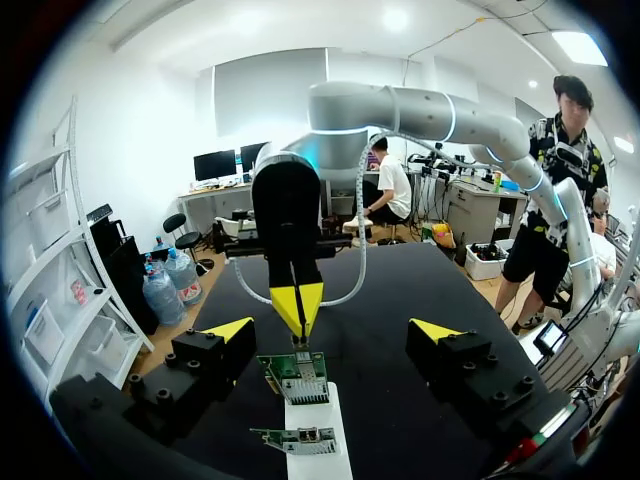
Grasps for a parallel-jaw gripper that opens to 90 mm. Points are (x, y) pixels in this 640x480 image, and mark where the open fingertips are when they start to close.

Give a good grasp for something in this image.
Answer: [[270, 354], [338, 357]]

